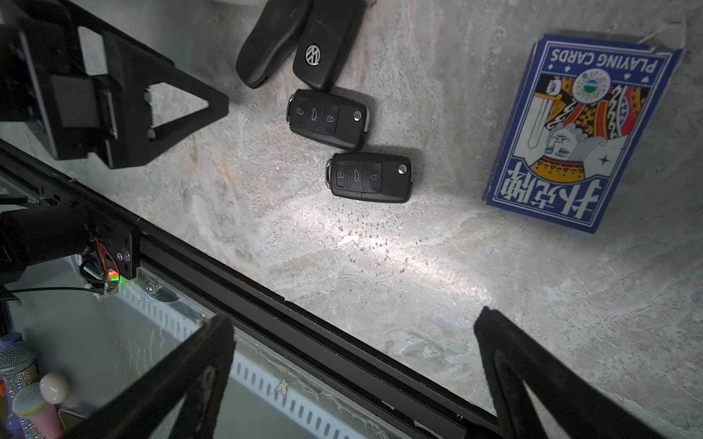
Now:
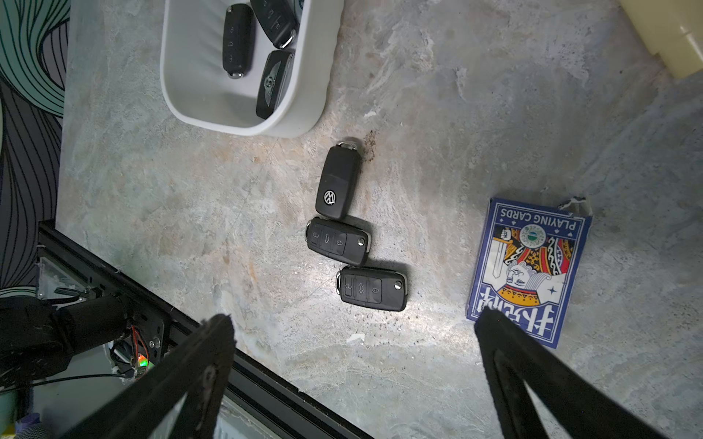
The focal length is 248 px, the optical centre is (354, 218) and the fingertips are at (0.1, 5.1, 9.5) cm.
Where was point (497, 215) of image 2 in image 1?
[546, 60]
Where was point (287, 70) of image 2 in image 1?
out of view
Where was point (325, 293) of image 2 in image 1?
[313, 190]
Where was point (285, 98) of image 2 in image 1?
out of view
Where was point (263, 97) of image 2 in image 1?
out of view
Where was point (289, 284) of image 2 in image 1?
[270, 182]
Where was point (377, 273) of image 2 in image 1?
[376, 157]
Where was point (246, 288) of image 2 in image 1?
[220, 190]
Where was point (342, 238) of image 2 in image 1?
[333, 113]
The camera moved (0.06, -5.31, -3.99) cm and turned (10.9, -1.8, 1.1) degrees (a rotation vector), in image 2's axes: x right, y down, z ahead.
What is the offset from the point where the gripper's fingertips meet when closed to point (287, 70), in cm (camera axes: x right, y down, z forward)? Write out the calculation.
Same point in image 1: out of view, so can't triangulate
Estimated depth ≈ 25.9 cm
Right of the camera ≈ -7.0 cm
Down from the camera ≈ -14.4 cm
From the fingertips = (right, down, depth) − fingertips = (-7.0, -14.4, 25.9) − (0.1, 5.1, 9.5) = (-7.1, -19.5, 16.4) cm
Is that point where the fingertips would close? no
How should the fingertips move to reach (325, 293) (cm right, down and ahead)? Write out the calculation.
Same point in image 1: (313, 190)
Lens distortion: small, but non-square pixels can throw off triangulation
Estimated depth ≈ 25.3 cm
Right of the camera ≈ -2.9 cm
Down from the camera ≈ 7.2 cm
From the fingertips = (right, down, depth) − fingertips = (-2.9, 7.2, 25.3) − (0.1, 5.1, 9.5) = (-3.0, 2.1, 15.8) cm
Is that point where the fingertips would close? no
